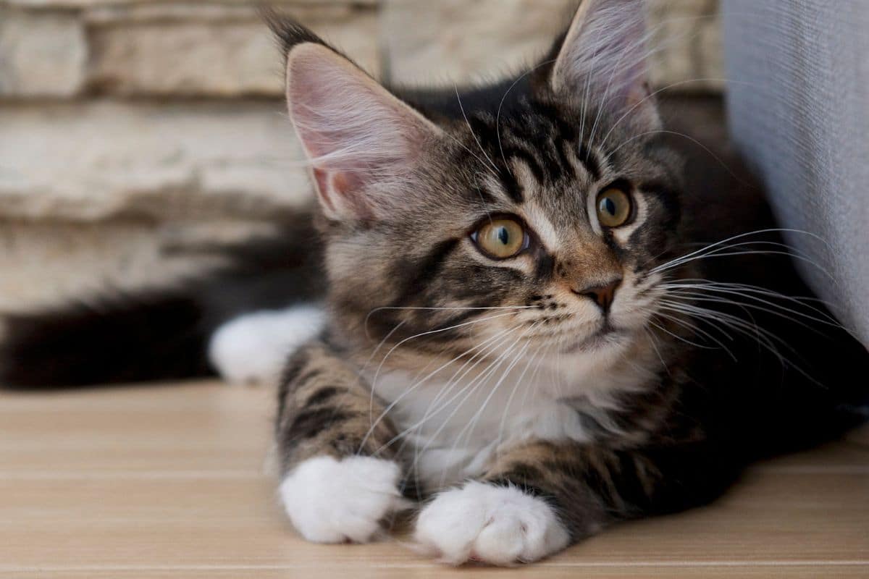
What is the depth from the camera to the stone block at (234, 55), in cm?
98.0
